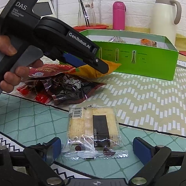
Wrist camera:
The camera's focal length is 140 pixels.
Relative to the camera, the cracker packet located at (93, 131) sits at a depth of 0.146 m.
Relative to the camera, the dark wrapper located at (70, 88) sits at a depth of 0.230 m.
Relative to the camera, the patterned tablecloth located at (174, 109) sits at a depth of 0.206 m.
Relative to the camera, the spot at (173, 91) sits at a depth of 0.251 m.
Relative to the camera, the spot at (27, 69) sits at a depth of 0.183 m.
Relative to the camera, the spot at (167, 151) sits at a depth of 0.082 m.
